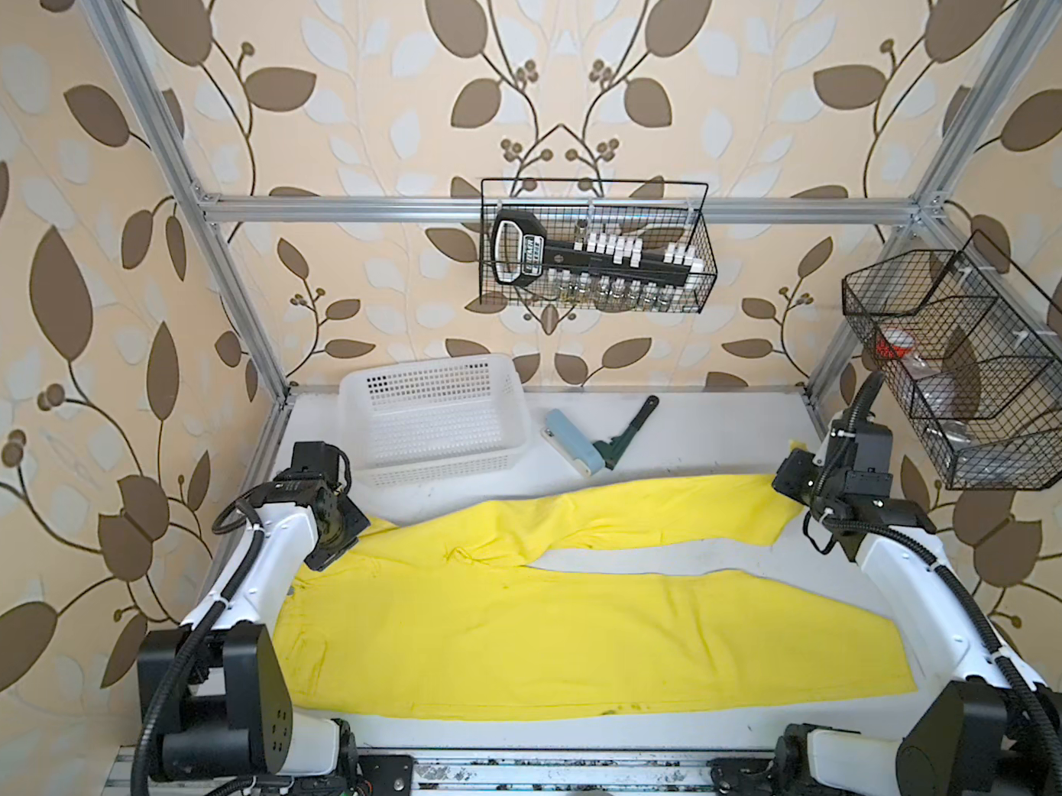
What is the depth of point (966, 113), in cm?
82.1
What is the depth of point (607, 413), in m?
1.189
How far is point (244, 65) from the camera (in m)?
0.794
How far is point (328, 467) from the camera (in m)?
0.726
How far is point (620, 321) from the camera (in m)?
1.139
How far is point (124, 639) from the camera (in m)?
0.789
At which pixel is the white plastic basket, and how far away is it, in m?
(410, 419), 1.180 m
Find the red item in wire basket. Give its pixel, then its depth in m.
(899, 343), 0.822 m
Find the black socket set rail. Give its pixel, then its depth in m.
(522, 250), 0.865 m
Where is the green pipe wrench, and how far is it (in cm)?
(613, 449), 111.5 cm
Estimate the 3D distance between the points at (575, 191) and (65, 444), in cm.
80.8
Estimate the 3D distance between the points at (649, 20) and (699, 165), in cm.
21.9
